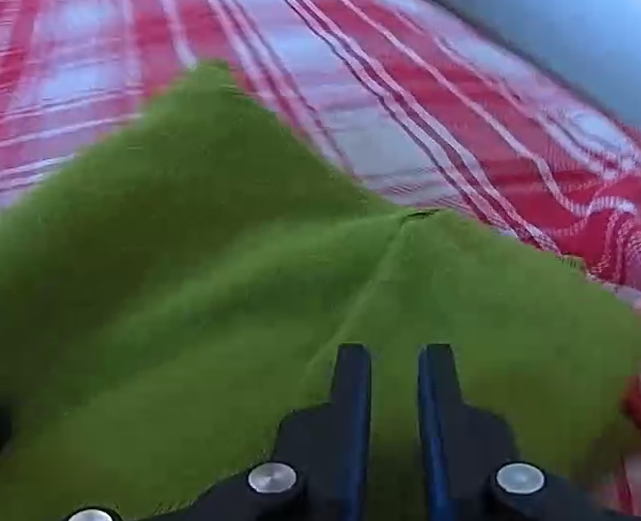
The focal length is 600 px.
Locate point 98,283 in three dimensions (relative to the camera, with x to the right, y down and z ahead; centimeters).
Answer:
(-6.7, 0.8, 17.2)

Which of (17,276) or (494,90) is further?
(494,90)

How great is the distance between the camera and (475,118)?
33.0 cm

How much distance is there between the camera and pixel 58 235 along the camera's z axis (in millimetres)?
178

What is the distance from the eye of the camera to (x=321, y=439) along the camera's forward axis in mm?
92

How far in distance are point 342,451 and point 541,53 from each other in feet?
5.14

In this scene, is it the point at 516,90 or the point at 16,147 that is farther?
the point at 516,90

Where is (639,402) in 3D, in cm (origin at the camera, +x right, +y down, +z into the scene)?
(8.7, 4.1, 14.7)

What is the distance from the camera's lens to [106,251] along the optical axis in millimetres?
179

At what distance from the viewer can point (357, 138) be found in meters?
0.31

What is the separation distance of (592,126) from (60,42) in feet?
1.34

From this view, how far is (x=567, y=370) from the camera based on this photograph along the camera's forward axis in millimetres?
132

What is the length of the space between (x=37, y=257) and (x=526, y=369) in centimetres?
14.2

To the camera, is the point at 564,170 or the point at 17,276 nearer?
the point at 17,276

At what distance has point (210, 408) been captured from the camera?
13.8 centimetres

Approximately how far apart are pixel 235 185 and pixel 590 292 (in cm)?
12.1

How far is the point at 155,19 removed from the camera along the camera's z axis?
1.503 feet

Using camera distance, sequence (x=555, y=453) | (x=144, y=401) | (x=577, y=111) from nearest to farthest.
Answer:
(x=555, y=453)
(x=144, y=401)
(x=577, y=111)

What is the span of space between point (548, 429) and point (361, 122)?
228 mm

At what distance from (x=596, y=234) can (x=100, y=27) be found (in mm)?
417

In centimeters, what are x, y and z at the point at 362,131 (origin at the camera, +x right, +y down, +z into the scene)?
(2.2, -6.8, 31.2)

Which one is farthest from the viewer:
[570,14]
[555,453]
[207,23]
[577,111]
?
[570,14]

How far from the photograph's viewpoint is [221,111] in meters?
0.23
